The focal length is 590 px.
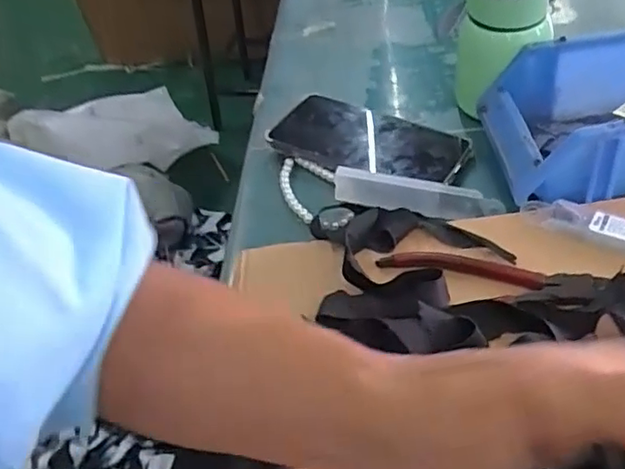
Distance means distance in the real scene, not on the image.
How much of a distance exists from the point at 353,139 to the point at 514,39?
0.500 ft

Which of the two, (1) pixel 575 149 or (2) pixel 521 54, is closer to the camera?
(1) pixel 575 149

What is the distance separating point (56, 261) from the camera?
0.801ft

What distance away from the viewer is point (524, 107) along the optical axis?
1.584 ft

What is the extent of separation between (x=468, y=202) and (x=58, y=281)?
0.926ft

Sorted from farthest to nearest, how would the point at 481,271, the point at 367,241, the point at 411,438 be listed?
the point at 367,241 → the point at 481,271 → the point at 411,438

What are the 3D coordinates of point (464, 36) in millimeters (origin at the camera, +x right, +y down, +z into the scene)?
(138, -178, 517)

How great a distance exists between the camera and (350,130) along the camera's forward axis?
51.1cm

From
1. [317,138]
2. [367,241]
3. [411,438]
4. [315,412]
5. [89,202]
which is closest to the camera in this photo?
[411,438]

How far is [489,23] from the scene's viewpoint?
45.4 centimetres

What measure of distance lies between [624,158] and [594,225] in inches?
2.07

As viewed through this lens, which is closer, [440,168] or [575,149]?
[575,149]

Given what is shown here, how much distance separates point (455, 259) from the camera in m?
0.379

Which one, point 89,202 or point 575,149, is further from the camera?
point 575,149

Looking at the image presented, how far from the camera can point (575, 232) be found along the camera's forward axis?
1.247ft

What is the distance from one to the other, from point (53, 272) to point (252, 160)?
30.7 centimetres

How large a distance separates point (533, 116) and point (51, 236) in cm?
38.8

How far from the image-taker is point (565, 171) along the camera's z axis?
38.7 cm

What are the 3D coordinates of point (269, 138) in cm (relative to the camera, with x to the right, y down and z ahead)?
(-3.5, -8.3, 51.9)

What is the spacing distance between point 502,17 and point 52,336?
15.07 inches

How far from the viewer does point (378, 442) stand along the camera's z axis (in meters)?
0.181

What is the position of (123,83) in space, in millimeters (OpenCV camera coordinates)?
(-789, -647, 2625)

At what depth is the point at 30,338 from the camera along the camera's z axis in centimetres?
22.5
